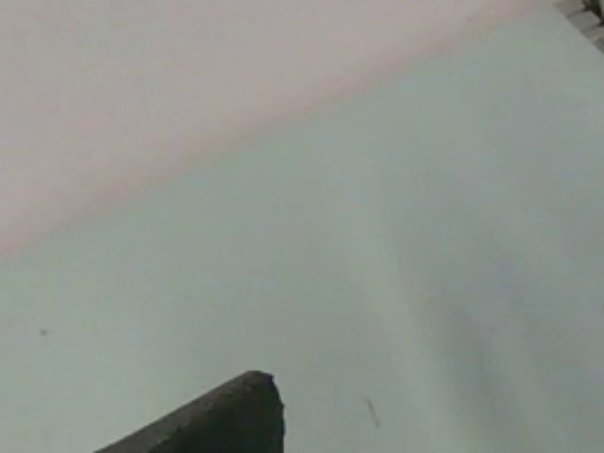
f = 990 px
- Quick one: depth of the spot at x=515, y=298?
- 0.548 m
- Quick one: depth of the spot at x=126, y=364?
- 0.647 m
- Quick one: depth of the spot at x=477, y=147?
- 0.663 m
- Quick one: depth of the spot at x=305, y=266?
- 0.646 m
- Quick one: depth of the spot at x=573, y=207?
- 0.583 m
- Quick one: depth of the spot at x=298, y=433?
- 0.543 m
